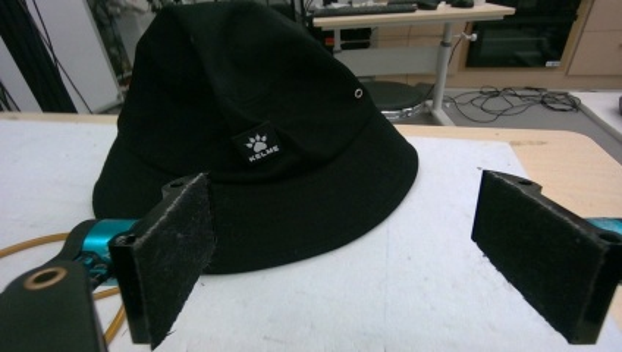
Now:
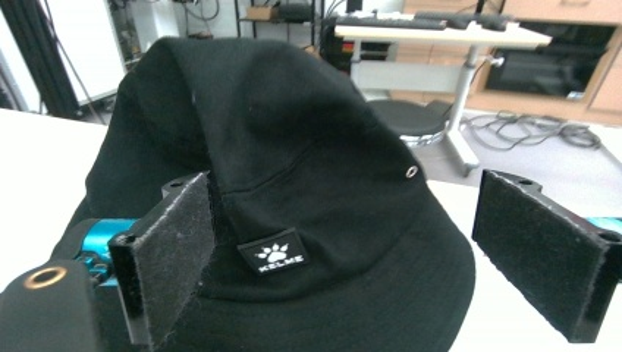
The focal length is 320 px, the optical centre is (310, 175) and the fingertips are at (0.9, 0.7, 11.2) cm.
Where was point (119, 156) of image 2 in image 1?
[141, 99]
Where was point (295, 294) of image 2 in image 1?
[276, 175]
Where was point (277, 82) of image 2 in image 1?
[249, 28]
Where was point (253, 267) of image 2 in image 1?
[244, 157]
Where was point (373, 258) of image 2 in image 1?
[334, 154]
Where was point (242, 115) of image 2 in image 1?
[226, 51]
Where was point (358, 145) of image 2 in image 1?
[315, 75]
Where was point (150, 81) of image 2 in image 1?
[159, 38]
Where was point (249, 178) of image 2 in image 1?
[236, 95]
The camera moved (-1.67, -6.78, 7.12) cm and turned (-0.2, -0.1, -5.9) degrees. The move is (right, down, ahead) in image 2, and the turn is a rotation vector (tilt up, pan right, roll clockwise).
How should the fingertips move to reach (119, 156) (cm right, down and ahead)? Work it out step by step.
In image 1: (141, 99)
Lens distortion: small
Without the rotation = (141, 99) rotated by (0.2, 0.1, 5.9) degrees = (150, 81)
Shift in y = 81 - 156 = -75 px
Pixels from centre = 81 - 175 = -94 px
Depth = (focal length × move down - pixels from centre × move ahead) / shift = (320 × (-6.78) - (-94) × 7.12) / (-75) = (-2169.6 - (-669.28)) / (-75) = -1500.32 / (-75) = 20.0 cm
Right of the camera = (x - centre x) × depth / focal length = (119 - 310) × 20.0 / 320 = -11.9 cm
Down from the camera = (y - centre y) × depth / focal length = (156 - 175) × 20.0 / 320 = -1.2 cm
Offset = (right, down, depth) - fingertips = (-11.9, -1.2, 20.0) - (0.9, 0.7, 11.2) = (-12.8, -1.9, 8.8) cm
Between the fingers? no
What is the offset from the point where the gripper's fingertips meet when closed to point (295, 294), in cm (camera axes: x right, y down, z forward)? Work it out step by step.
In image 1: (276, 175)
Lens distortion: small
Without the rotation = (276, 175) rotated by (0.2, 0.1, 5.9) degrees = (277, 170)
Shift in y = 170 - 294 = -124 px
Pixels from centre = 170 - 175 = -5 px
Depth = (focal length × move down - pixels from centre × move ahead) / shift = (320 × (-6.78) - (-5) × 7.12) / (-124) = (-2169.6 - (-35.6)) / (-124) = -2134 / (-124) = 17.2 cm
Right of the camera = (x - centre x) × depth / focal length = (295 - 310) × 17.2 / 320 = -0.8 cm
Down from the camera = (y - centre y) × depth / focal length = (294 - 175) × 17.2 / 320 = 6.4 cm
Offset = (right, down, depth) - fingertips = (-0.8, 6.4, 17.2) - (0.9, 0.7, 11.2) = (-1.7, 5.7, 6.0) cm
Between the fingers? no
